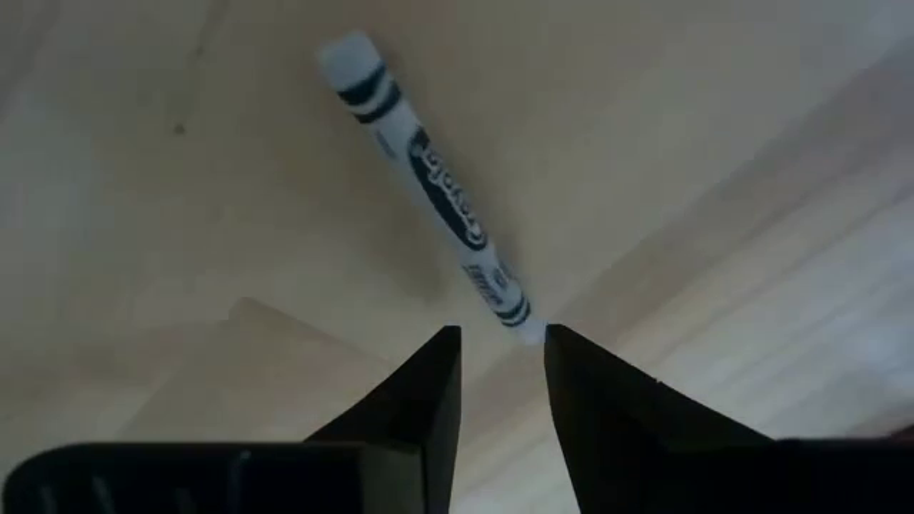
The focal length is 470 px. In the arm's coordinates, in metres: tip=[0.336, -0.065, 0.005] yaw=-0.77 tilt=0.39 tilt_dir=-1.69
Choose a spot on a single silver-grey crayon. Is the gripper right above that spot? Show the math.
Single silver-grey crayon: at (430, 183)
Spot straight below the gripper: (498, 317)
Error right in the picture: about -0.016 m
Error up in the picture: about 0.041 m
Picture right, in the arm's axes = (cos(yaw), sin(yaw)) = (cos(-0.77), sin(-0.77)) = (0.718, -0.696)
Picture up, in the arm's axes = (-sin(yaw), cos(yaw)) = (0.696, 0.718)
Move = error right * picture right + error up * picture up = -0.016 * (0.718, -0.696) + 0.041 * (0.696, 0.718) = (0.017, 0.041) m
New position = tip + move = (0.336, -0.065) + (0.017, 0.041) = (0.353, -0.024) m
Distance to move = sqrt(0.017^2 + 0.041^2) = 0.044 m
Lined up (within 0.02 m)? 0.044 >= 0.02, so no
